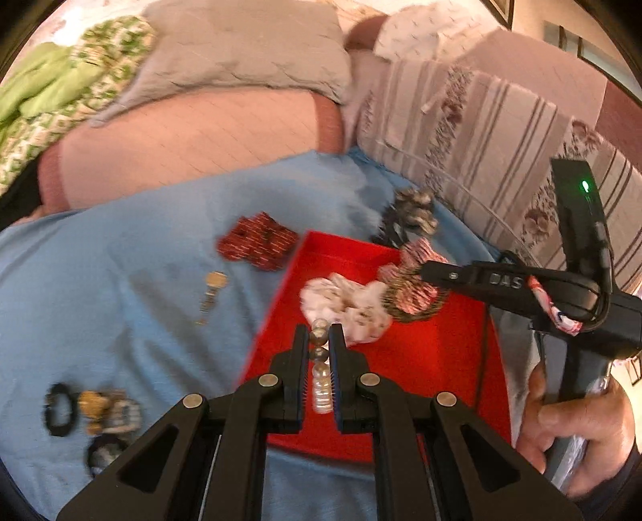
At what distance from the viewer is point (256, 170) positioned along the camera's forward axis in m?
0.498

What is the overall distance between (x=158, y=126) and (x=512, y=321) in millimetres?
684

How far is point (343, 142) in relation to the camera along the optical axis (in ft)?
2.078

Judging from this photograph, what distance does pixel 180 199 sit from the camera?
375 mm

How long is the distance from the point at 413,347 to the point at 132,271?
0.338 meters

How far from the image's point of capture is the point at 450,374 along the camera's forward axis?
208mm

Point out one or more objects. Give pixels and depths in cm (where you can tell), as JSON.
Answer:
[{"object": "pearl bracelet", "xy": [321, 384]}, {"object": "blue bedspread", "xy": [120, 280], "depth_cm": 23.0}, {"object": "white scrunchie", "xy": [344, 305], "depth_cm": 22.1}, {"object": "red tray", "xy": [441, 361], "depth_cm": 22.0}, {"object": "dark red scrunchie", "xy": [256, 240], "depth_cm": 28.3}, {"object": "gold pendant", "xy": [212, 289], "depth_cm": 25.6}]

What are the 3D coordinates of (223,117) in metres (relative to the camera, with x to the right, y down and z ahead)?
(-0.207, -0.327, 0.434)

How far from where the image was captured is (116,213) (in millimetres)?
324

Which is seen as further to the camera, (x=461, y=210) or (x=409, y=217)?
(x=461, y=210)

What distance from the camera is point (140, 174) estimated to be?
385 mm

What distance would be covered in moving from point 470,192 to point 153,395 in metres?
0.579

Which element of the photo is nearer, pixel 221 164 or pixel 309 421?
pixel 309 421

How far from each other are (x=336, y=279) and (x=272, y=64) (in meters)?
0.531

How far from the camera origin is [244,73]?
16.01 inches

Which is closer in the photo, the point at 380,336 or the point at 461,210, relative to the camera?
the point at 380,336

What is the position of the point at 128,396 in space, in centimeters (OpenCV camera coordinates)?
(-17.0, 11.5, 14.7)

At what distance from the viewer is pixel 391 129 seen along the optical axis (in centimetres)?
51.7
